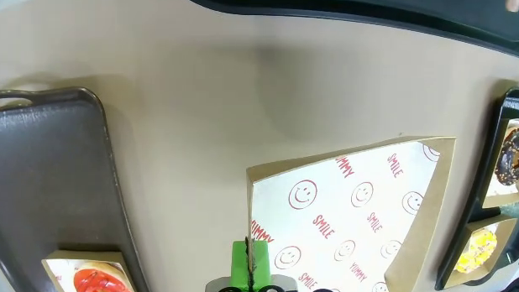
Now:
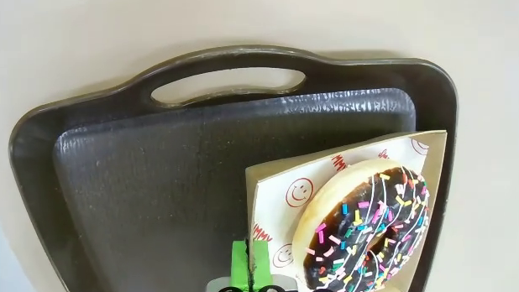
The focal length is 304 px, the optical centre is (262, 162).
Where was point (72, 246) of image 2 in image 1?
out of view
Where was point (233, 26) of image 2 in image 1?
[9, 73]
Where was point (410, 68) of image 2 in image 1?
[71, 91]
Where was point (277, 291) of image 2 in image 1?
on the gripper
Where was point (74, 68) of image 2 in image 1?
out of view
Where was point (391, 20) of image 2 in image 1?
[77, 59]
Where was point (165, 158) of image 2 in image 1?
out of view
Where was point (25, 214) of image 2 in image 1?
out of view
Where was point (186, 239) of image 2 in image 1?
[6, 176]
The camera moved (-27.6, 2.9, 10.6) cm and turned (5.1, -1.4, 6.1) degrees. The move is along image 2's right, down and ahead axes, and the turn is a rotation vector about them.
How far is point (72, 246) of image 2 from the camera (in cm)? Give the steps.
Match in image 1: out of view, so can't triangulate
Estimated depth ≈ 18.6 cm
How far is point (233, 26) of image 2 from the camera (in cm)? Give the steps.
Match in image 1: (9, 73)
Lens distortion: too large to triangulate
Estimated depth ≈ 16.1 cm
